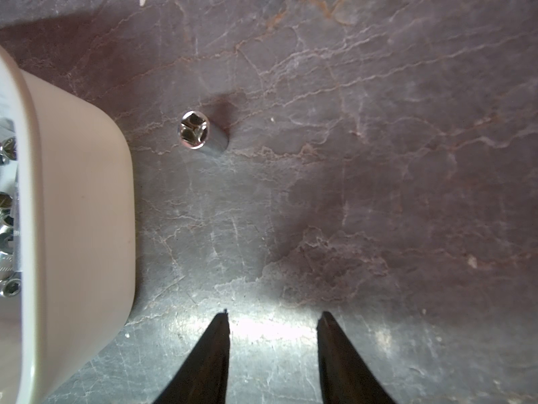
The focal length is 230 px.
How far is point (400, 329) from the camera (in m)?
0.118
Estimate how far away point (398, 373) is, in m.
0.119
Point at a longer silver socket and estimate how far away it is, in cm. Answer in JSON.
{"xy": [201, 135], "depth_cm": 11.1}
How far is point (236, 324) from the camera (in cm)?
13.5
